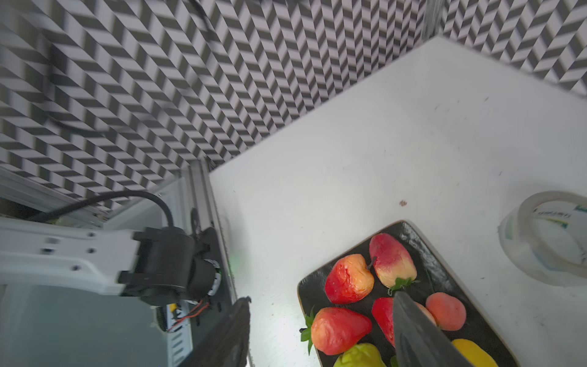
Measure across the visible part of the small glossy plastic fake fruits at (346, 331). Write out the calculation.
Real size ≈ 9.8 cm
Edge pixels: (300, 331), (371, 331)
Size in the image = 371 − 300 = 71 px
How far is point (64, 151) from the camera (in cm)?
40.2
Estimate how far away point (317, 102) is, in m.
0.593
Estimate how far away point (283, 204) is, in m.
0.413
